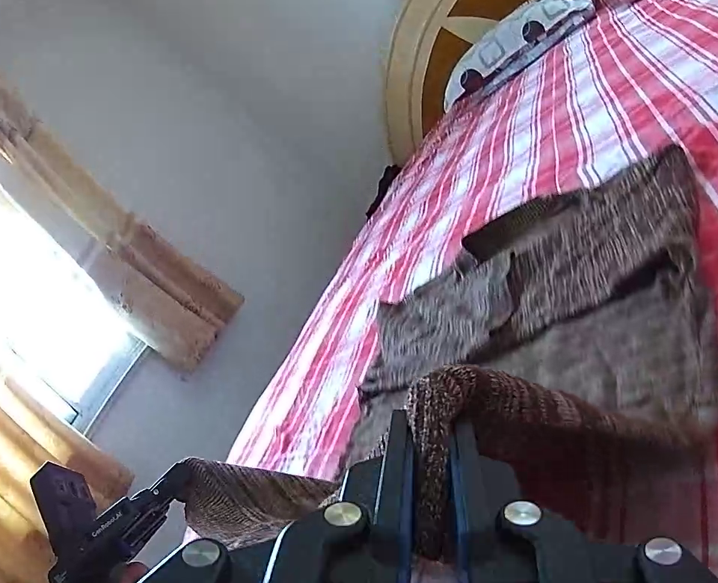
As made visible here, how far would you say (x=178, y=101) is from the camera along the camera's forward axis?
216.6cm

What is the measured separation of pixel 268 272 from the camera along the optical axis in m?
2.087

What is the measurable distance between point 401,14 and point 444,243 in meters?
1.435

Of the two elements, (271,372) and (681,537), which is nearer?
(681,537)

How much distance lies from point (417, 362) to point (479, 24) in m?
1.603

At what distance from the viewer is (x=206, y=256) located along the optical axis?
76.11 inches

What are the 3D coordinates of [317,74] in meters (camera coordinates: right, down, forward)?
(-0.229, -1.058, 2.074)

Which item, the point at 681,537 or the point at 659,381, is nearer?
the point at 681,537

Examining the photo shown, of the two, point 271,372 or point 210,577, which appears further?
point 271,372

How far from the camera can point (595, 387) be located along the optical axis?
0.265 m

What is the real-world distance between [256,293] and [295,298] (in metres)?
0.195

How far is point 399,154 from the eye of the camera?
212.9 centimetres

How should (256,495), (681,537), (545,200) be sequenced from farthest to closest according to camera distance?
(545,200)
(256,495)
(681,537)

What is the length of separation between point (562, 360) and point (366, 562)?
0.966 feet

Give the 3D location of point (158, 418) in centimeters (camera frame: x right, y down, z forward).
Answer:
(-75.7, 46.1, 155.4)

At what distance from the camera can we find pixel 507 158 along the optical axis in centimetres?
81.2

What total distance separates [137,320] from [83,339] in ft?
0.939

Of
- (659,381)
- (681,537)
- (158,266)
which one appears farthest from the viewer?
(158,266)

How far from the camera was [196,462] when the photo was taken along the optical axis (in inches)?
15.06

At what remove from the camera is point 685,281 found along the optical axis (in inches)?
9.50

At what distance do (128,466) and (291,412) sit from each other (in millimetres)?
1053

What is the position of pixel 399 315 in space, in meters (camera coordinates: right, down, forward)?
(0.054, 0.033, 0.617)

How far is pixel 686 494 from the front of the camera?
15.9 centimetres
